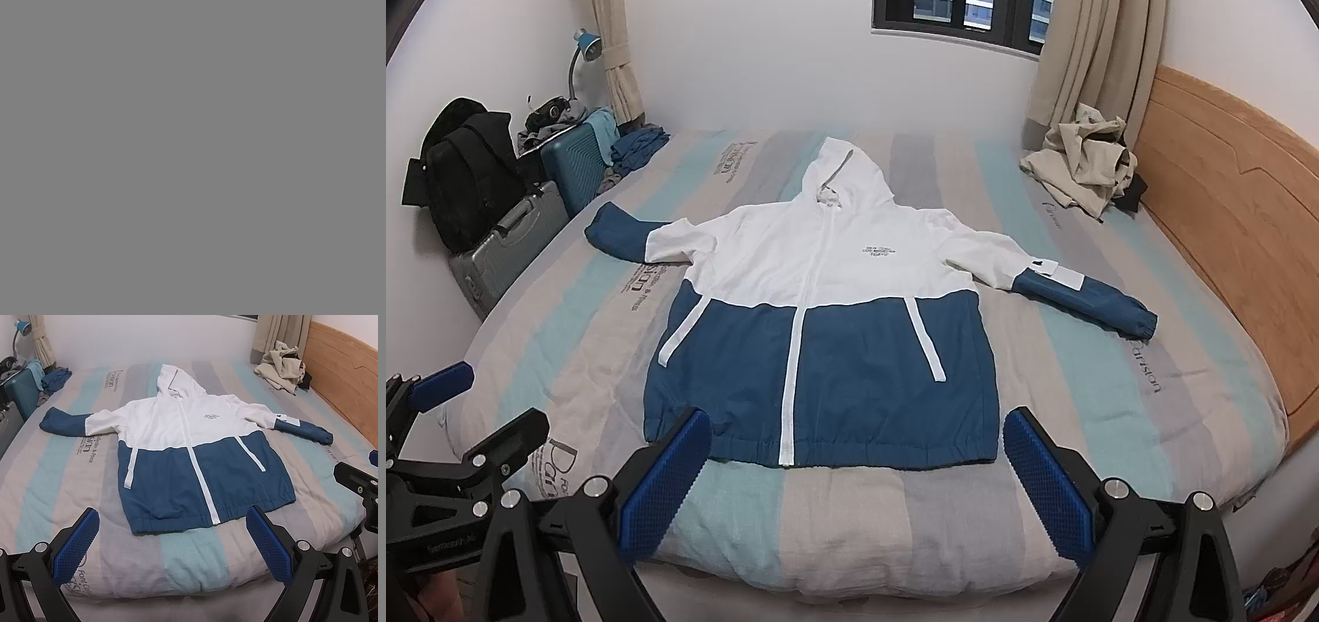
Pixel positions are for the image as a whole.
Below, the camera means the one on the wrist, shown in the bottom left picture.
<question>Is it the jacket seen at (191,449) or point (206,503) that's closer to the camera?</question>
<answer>Point (206,503)</answer>
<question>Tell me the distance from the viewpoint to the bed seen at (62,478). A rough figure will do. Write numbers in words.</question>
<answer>Forty-six centimetres</answer>
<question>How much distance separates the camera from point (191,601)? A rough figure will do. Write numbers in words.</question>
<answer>Sixty-five centimetres</answer>
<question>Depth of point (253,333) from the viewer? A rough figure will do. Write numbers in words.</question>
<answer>One hundred five centimetres</answer>
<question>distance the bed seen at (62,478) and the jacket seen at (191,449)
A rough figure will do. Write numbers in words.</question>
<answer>Forty-three centimetres</answer>
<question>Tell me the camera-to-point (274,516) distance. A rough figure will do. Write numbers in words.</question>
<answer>Forty-four centimetres</answer>
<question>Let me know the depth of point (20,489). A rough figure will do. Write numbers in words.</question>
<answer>Forty centimetres</answer>
